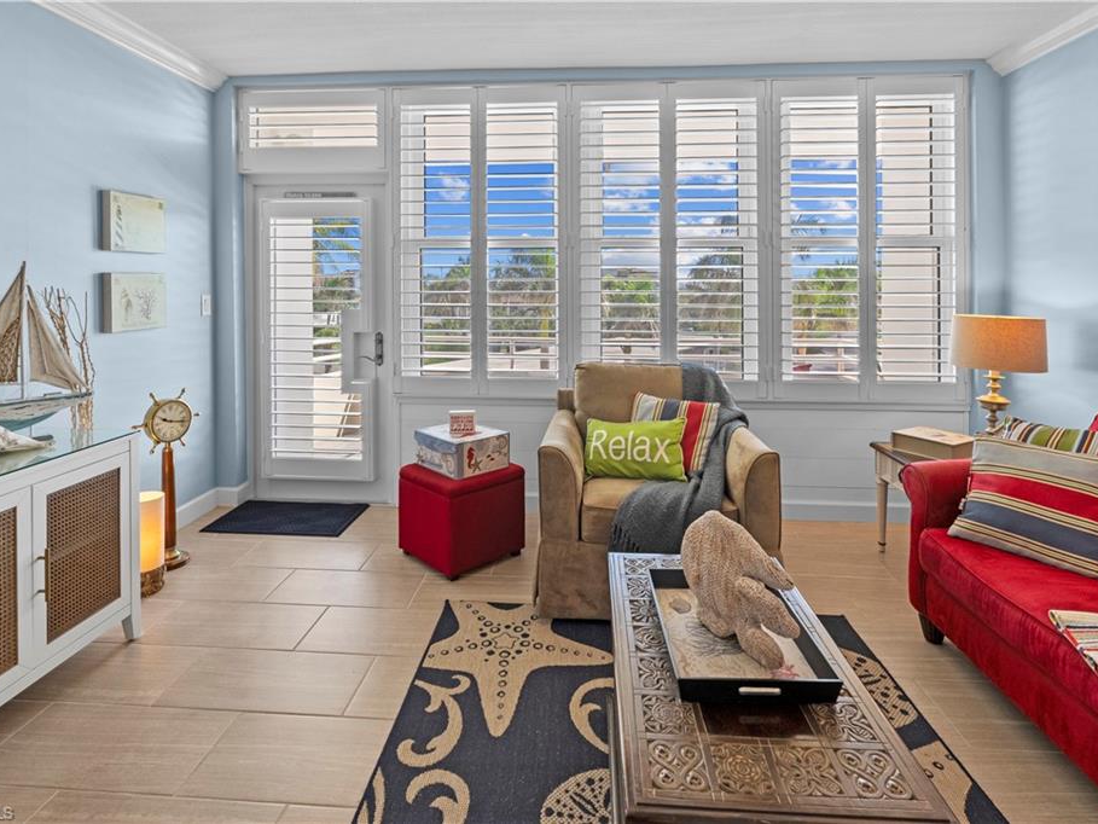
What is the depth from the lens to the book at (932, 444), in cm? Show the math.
Edge pixels: (890, 435), (971, 452)
Physical span across the line of sight ≈ 40.6 cm
Span in pixels = √((971 − 890)² + (452 − 435)²) = 83 px
Focal length ≈ 580 px
Distance from the camera = focal length × physical span ÷ span in pixels = 580 × 40.6 ÷ 83 = 283.7 cm
